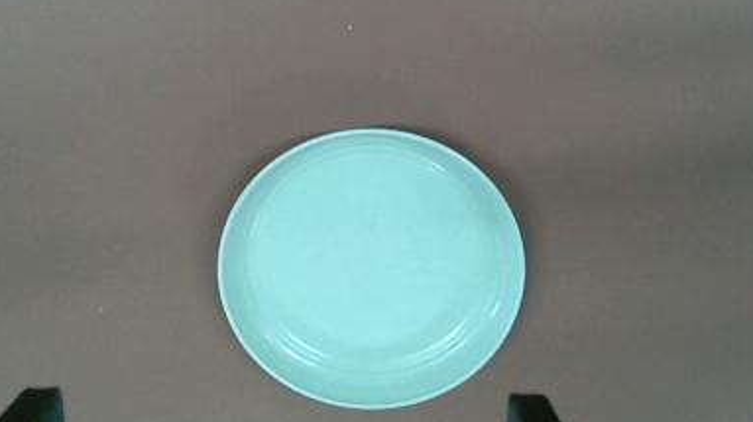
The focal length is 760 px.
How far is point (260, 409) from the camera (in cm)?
54.8
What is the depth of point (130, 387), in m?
0.547
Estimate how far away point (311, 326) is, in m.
0.523
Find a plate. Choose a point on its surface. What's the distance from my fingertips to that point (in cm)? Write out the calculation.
Where the fingertips would meet: at (293, 411), depth ≈ 16.4 cm
Plate: at (370, 263), depth ≈ 50.9 cm
Forward = object depth - fingertip depth = 50.9 - 16.4 = 34.5 cm
Right of the fingertips ≈ 2.9 cm
Down from the fingertips ≈ 2.7 cm
Distance = √(forward² + right² + down²) = √(34.5² + 2.9² + 2.7²) = 34.7 cm
